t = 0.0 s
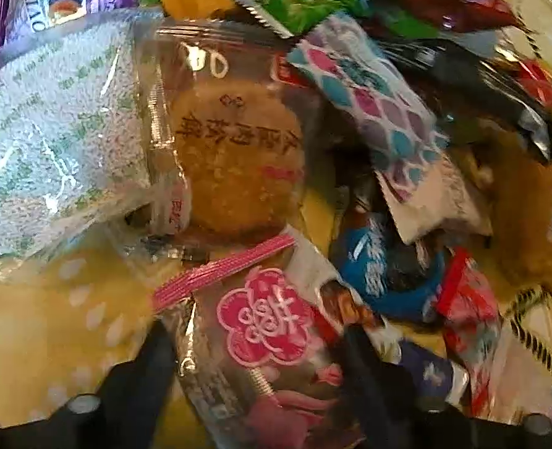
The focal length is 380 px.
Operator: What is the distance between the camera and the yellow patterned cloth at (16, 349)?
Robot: roughly 9.4 centimetres
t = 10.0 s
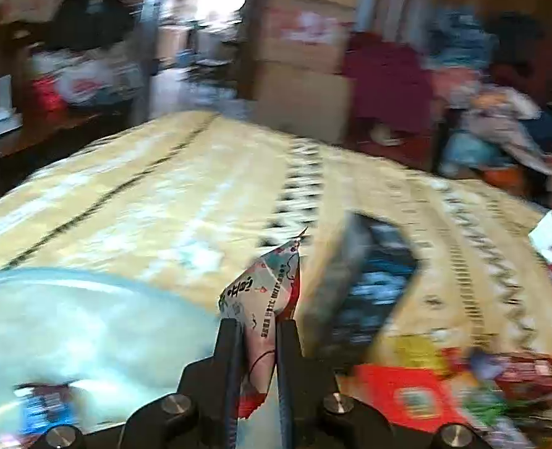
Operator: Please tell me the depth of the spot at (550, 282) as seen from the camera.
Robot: roughly 80.1 centimetres
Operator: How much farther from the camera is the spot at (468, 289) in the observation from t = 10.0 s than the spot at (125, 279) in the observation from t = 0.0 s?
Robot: 59.7 centimetres
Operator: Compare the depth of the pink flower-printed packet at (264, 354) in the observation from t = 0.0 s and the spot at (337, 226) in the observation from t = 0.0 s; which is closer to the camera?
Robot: the pink flower-printed packet at (264, 354) in the observation from t = 0.0 s
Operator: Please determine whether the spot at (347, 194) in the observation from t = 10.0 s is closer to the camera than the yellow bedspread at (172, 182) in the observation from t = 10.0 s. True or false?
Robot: false
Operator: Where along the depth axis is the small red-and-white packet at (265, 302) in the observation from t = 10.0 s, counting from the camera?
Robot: roughly 12.5 centimetres
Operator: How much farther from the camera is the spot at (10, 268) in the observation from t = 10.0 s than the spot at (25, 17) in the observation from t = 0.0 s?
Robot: 32.3 centimetres
